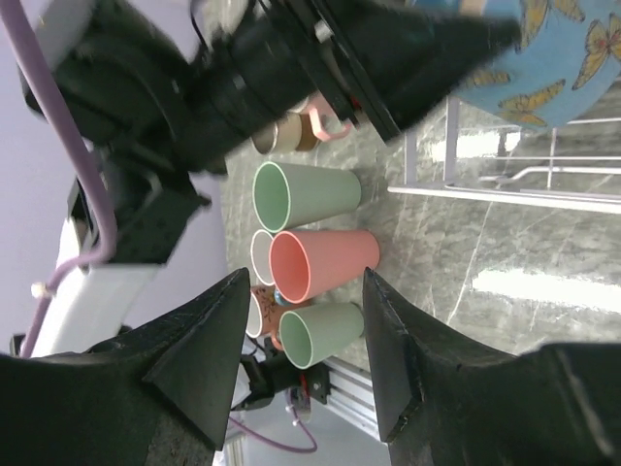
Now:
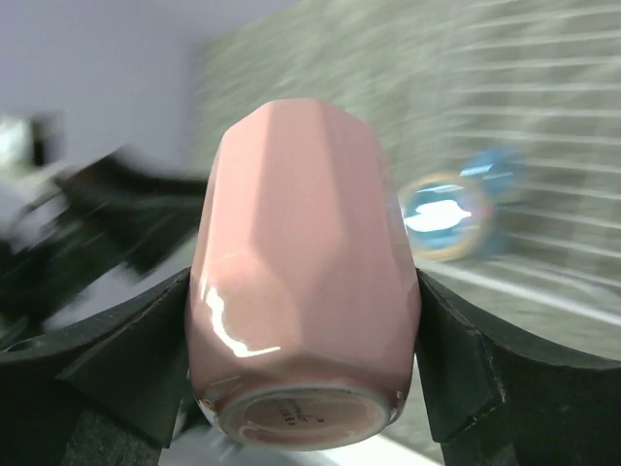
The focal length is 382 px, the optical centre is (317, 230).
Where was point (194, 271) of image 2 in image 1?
moved
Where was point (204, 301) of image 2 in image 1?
moved
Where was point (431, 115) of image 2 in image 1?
hidden
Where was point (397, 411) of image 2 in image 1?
moved
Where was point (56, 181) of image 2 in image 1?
moved
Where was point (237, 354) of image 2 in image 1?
out of view
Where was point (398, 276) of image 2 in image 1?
moved
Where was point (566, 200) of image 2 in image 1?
out of view
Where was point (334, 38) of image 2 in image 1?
out of view
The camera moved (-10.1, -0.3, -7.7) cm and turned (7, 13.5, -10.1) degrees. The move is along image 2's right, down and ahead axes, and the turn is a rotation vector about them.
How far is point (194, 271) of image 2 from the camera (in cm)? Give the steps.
Same point in image 1: it moved, so can't triangulate
Depth by eye ≈ 11.6 cm
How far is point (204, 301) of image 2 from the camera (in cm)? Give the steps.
Same point in image 1: it moved, so can't triangulate
Depth by eye ≈ 10.3 cm
